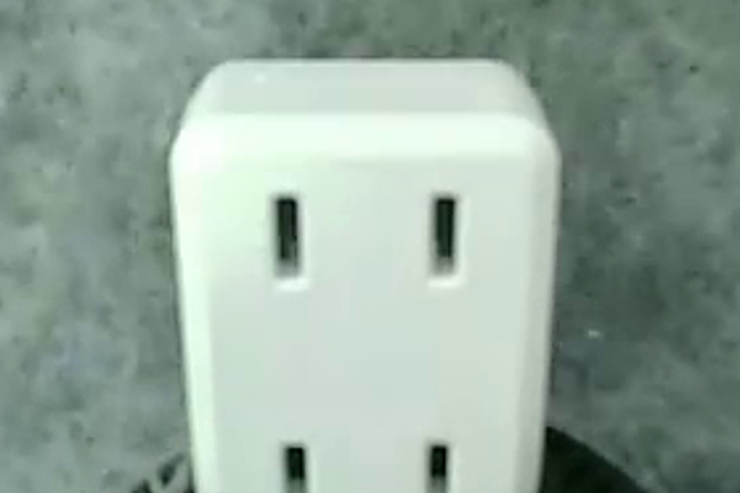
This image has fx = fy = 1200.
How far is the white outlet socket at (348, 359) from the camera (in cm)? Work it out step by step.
Actual size ≈ 3.1 cm
Edges: (184, 359), (547, 359)
Apparent size = 547 - 184 = 363 px
Depth = focal length · actual size / apparent size = 1200 · 3.1 / 363 = 10.2 cm
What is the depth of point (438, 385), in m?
0.101
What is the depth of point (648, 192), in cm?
13.1
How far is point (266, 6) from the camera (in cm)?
12.4
